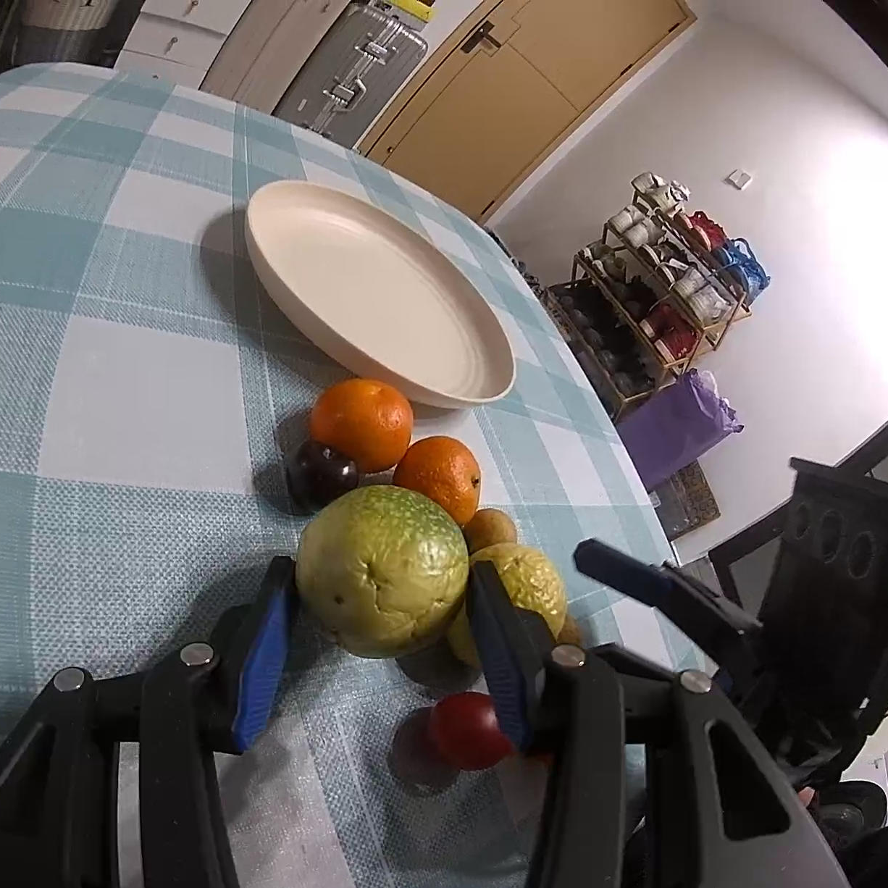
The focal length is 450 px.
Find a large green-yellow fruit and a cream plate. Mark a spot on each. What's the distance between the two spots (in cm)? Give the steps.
Large green-yellow fruit: pixel (380, 570), depth ≈ 10.2 cm
Cream plate: pixel (360, 282), depth ≈ 30.5 cm
Offset in the image plane ≈ 15.2 cm
Depth offset = 30.5 - 10.2 = 20.3 cm
Total distance = sqrt(offset in the image plane^2 + depth offset^2) = sqrt(15.2^2 + 20.3^2) = 25.4 cm
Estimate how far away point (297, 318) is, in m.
0.221
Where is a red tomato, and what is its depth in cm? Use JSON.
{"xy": [465, 734], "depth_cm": 13.9}
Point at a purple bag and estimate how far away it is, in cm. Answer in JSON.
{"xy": [682, 420], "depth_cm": 148.2}
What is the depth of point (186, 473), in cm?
16.0
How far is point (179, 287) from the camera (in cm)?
20.8
